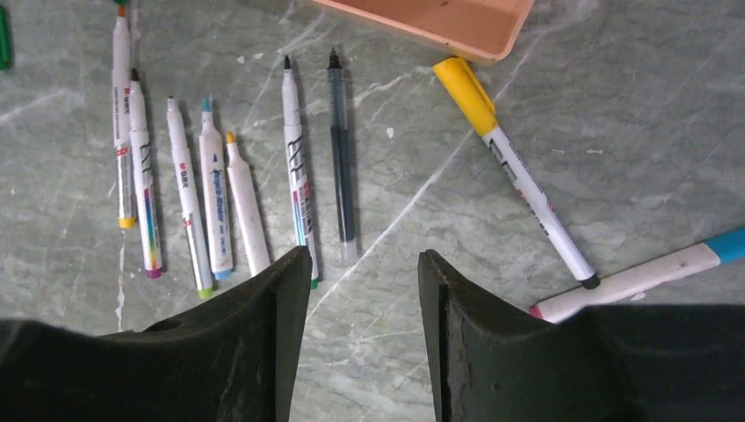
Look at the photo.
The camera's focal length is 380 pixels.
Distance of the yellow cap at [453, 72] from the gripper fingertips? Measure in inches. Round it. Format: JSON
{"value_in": 4}
